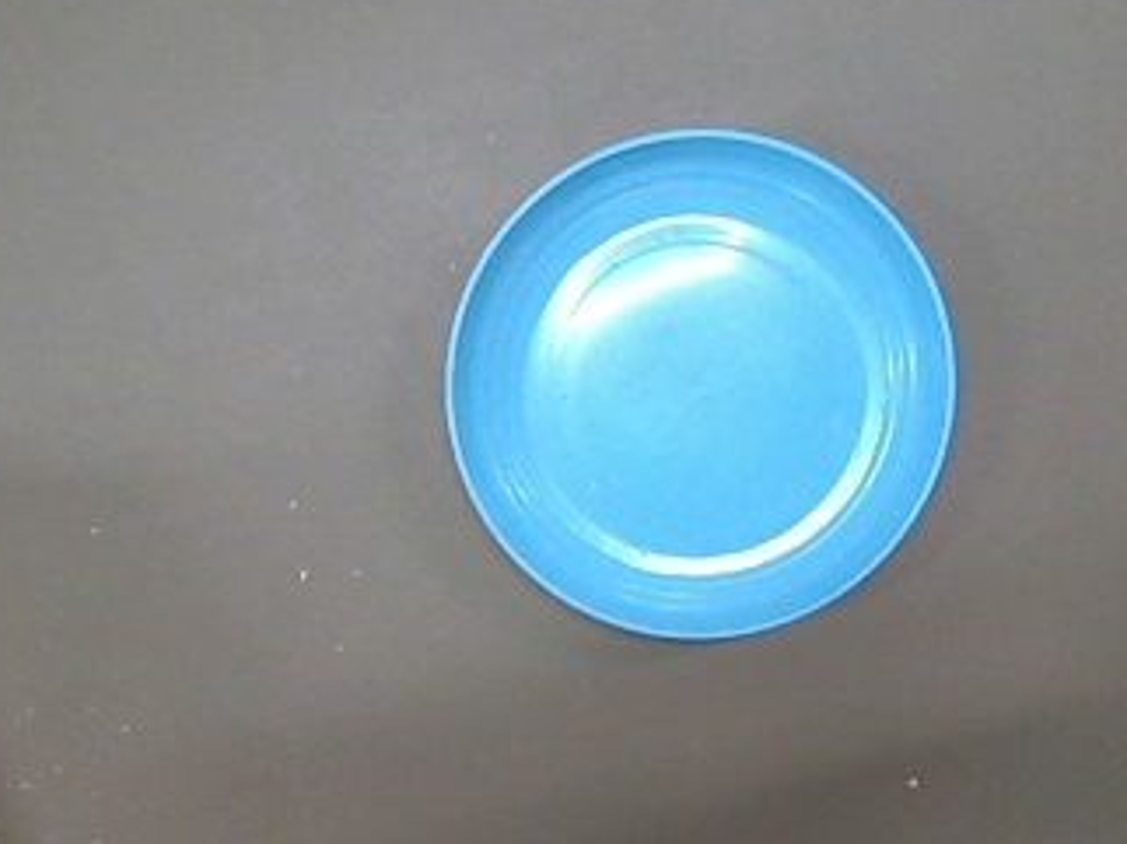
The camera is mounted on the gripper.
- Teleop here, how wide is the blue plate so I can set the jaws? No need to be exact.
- around 0.20 m
